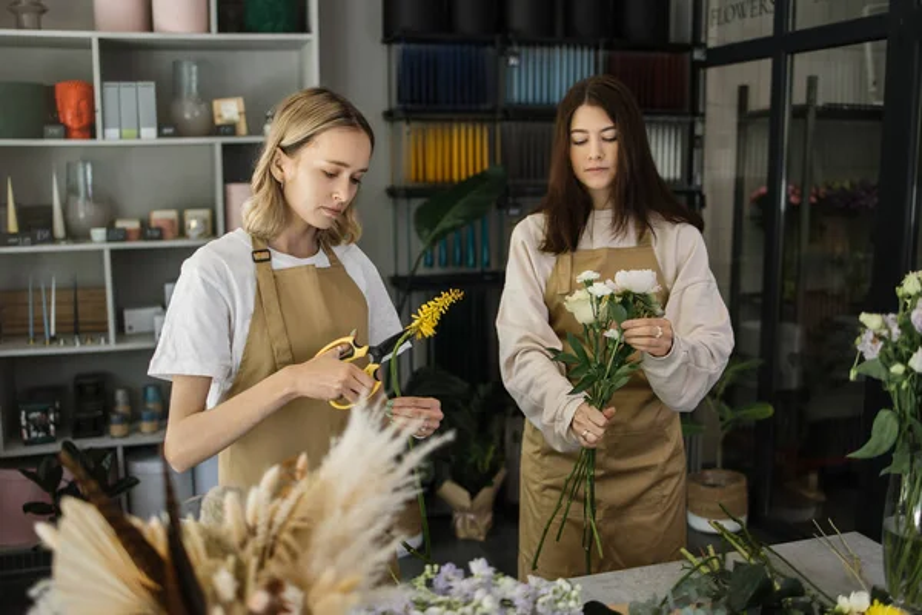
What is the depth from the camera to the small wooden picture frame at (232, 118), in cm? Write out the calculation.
Edges: (234, 97), (234, 135)
True size parallel to the image plane ≈ 15.6 cm
Size in the image = 135 − 97 = 38 px
Focal length ≈ 920 px
Distance = focal length × true size ÷ size in the image = 920 × 15.6 ÷ 38 = 377.7 cm
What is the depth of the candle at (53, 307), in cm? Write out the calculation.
Edges: (53, 276), (52, 338)
True size parallel to the image plane ≈ 25.1 cm
Size in the image = √((53 − 52)² + (338 − 276)²) = 62 px
Distance = focal length × true size ÷ size in the image = 920 × 25.1 ÷ 62 = 372.5 cm
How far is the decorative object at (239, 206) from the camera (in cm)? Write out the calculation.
Edges: (237, 182), (237, 228)
True size parallel to the image plane ≈ 18.4 cm
Size in the image = 228 − 182 = 46 px
Distance = focal length × true size ÷ size in the image = 920 × 18.4 ÷ 46 = 368.0 cm
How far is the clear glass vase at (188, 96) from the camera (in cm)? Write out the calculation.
Edges: (186, 59), (193, 136)
True size parallel to the image plane ≈ 30.9 cm
Size in the image = √((193 − 186)² + (136 − 59)²) = 77 px
Distance = focal length × true size ÷ size in the image = 920 × 30.9 ÷ 77 = 369.2 cm
